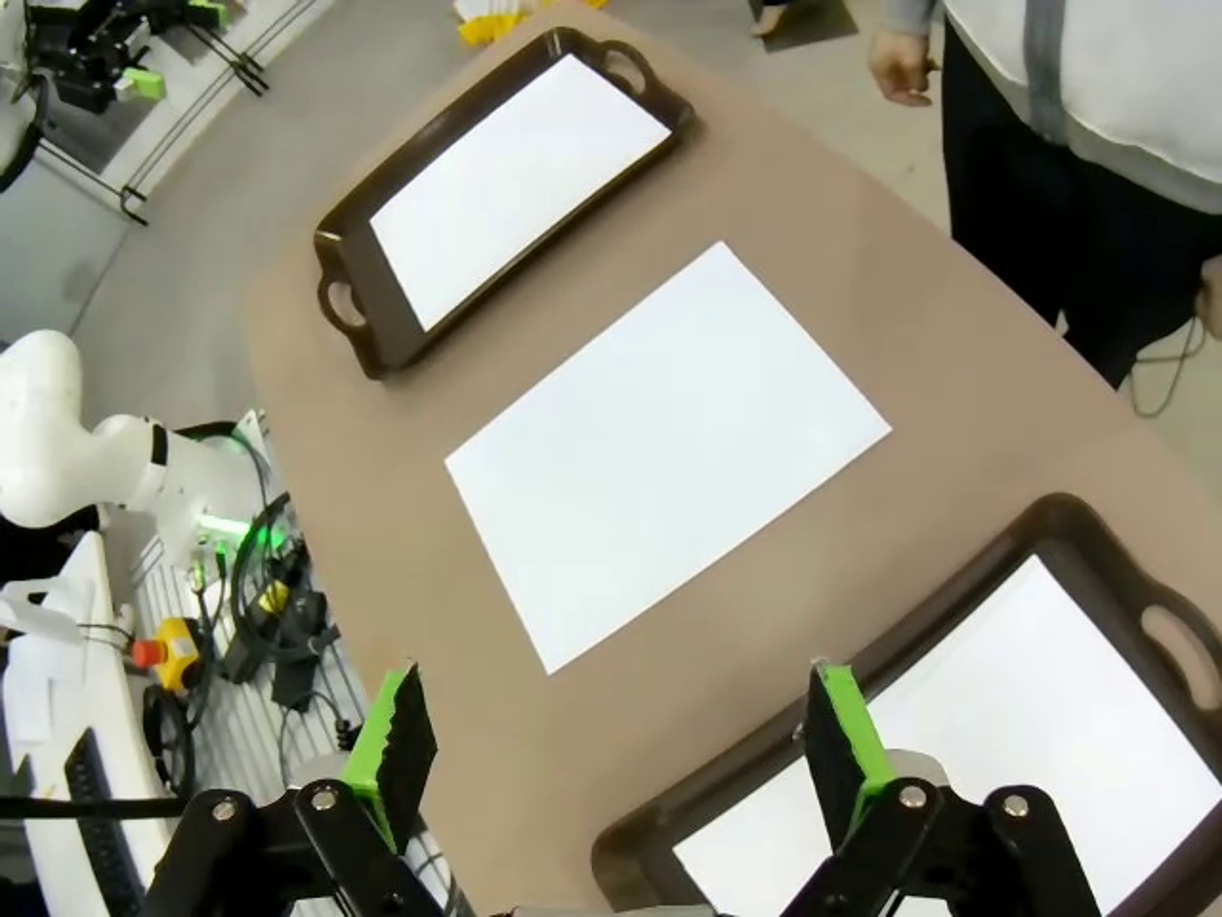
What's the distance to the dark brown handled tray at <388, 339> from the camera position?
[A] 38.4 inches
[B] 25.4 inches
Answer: B
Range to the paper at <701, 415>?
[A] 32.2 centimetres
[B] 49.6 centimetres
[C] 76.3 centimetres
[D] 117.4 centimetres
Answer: B
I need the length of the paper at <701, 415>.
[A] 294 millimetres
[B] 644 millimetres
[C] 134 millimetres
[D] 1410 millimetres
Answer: A
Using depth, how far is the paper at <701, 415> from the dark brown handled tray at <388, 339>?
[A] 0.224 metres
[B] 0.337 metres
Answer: B
